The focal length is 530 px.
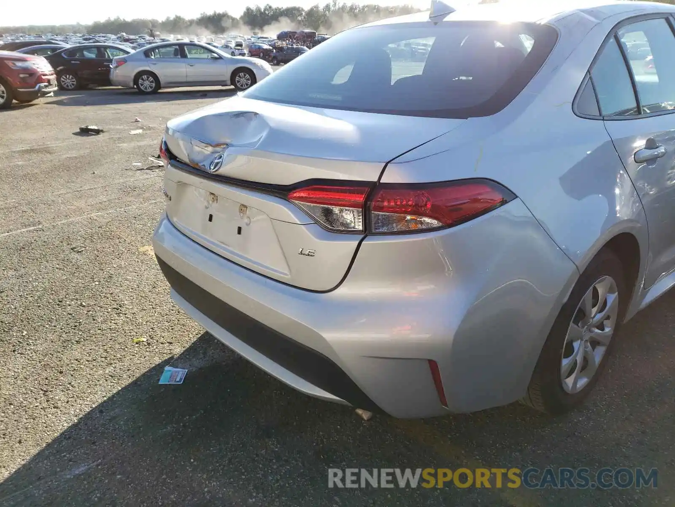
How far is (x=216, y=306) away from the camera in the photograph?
2123 mm

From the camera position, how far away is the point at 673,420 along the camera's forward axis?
7.61 ft

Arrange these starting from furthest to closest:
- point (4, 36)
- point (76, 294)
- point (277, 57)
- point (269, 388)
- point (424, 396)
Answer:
point (4, 36)
point (277, 57)
point (76, 294)
point (269, 388)
point (424, 396)

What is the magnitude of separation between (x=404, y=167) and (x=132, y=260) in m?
2.99

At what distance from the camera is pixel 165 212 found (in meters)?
2.56

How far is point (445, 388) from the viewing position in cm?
175

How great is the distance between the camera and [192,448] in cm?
219

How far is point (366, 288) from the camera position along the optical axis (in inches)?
65.7

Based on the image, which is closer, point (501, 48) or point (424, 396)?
point (424, 396)

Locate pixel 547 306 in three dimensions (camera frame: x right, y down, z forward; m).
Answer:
(0.73, 0.18, 1.84)

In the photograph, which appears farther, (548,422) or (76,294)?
(76,294)

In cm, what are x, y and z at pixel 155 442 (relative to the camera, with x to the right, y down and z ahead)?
(-77, 79, 222)

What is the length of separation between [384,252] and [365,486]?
977 mm

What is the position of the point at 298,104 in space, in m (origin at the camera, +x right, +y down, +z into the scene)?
(-0.17, -0.65, 2.29)

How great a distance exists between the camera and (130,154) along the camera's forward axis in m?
7.27

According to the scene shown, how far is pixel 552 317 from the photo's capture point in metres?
1.89

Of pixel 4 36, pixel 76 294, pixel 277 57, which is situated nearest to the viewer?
pixel 76 294

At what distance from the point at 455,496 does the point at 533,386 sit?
1.69 feet

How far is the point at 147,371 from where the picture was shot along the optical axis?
8.84ft

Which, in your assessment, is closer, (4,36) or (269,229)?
(269,229)

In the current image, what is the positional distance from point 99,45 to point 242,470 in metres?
17.7

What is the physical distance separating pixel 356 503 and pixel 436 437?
49cm

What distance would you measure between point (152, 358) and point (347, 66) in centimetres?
181
